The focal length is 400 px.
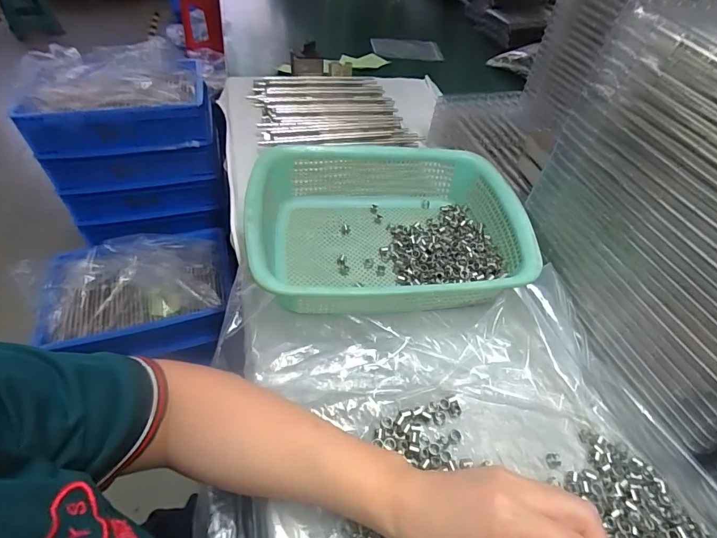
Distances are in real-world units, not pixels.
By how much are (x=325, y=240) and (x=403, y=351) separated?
179mm

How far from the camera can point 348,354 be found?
0.38 metres

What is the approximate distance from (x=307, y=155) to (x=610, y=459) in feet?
1.44

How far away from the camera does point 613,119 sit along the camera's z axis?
33.1 centimetres

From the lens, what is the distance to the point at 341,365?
1.234 ft

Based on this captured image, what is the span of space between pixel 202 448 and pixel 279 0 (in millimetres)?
1755

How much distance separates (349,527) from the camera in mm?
293

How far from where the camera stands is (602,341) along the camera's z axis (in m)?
0.37

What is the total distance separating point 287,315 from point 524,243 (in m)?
0.27

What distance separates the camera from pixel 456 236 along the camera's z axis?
0.50m

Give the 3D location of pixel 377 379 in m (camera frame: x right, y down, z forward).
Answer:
(0.018, 0.102, 0.373)

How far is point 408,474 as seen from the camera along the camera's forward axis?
26.5cm

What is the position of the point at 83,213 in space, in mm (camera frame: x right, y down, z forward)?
(-734, -147, 1136)

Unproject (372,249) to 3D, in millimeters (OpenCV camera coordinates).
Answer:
(19, -23, 492)

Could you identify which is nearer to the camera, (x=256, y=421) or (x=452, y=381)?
(x=256, y=421)

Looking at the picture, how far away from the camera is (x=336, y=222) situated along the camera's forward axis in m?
0.52

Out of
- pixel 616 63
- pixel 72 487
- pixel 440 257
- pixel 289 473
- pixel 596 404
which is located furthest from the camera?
pixel 440 257

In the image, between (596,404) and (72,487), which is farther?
(596,404)

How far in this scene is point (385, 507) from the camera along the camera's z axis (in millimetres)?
251

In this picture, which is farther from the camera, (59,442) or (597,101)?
(597,101)

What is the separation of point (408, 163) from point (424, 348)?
0.812 ft

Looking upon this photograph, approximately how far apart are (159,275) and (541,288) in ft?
2.87

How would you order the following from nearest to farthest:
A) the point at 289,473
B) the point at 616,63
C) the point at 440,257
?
the point at 289,473 < the point at 616,63 < the point at 440,257
